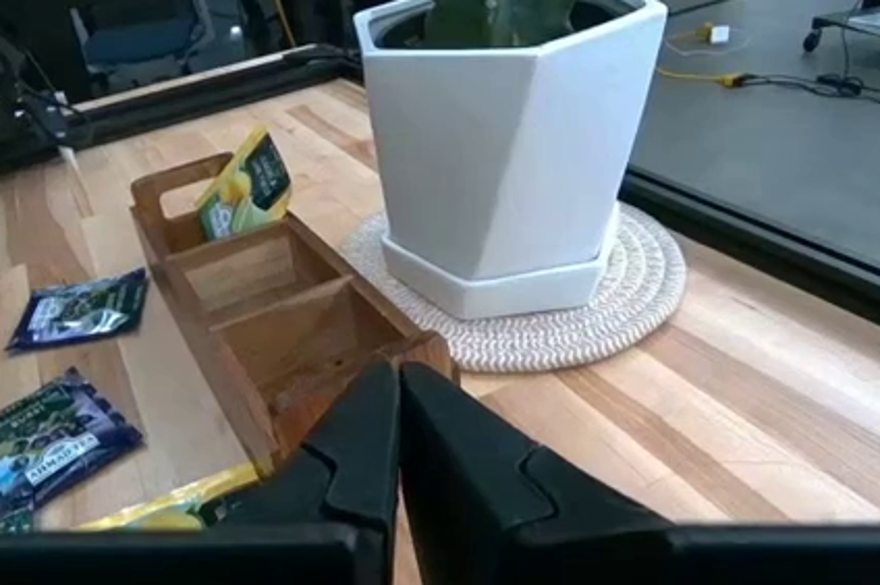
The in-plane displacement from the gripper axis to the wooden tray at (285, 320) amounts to 3.8 cm left and 7.1 cm down.
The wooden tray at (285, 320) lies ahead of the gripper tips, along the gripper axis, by 18.2 cm.
